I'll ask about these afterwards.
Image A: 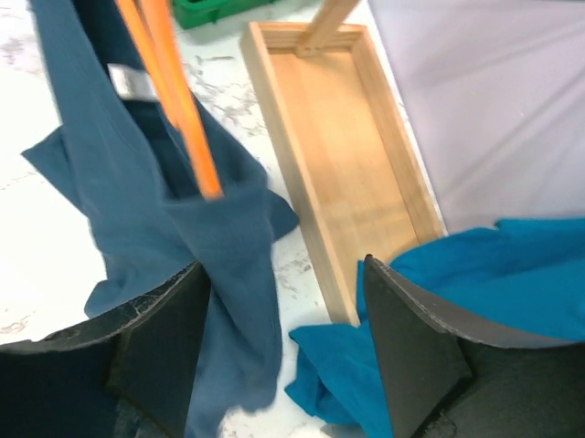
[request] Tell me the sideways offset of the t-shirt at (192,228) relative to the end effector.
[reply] Left 0.033 m.
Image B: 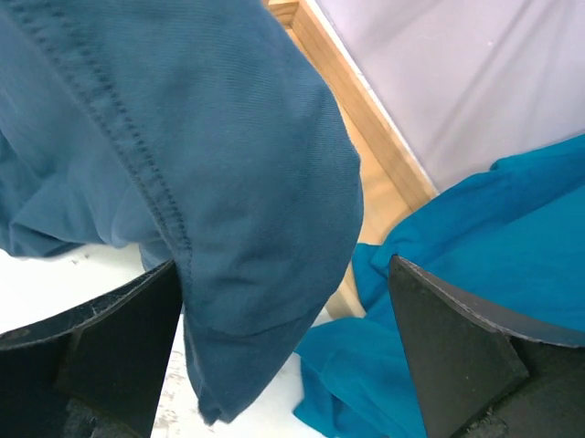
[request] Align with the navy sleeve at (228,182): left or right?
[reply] Left.
